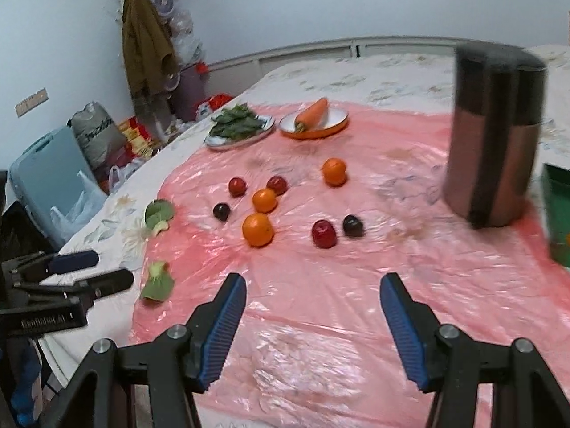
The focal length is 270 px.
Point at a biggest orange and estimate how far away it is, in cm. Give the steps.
Pixel: (257, 229)
Edge pixels: (250, 215), (264, 245)
Size in the image = sqrt((264 - 250)^2 + (245 - 215)^2) = 33 px
Real size ≈ 4.5 cm
Distance from the camera = focal length * real size / size in the image = 270 * 4.5 / 33 = 36.8 cm
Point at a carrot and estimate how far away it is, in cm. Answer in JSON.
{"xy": [309, 119], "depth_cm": 60.9}
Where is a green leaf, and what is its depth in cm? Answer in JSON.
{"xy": [160, 209], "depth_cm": 45.3}
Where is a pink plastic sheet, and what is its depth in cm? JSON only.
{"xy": [314, 362], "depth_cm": 20.8}
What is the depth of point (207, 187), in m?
0.49
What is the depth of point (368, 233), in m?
0.34
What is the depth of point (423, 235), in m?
0.33
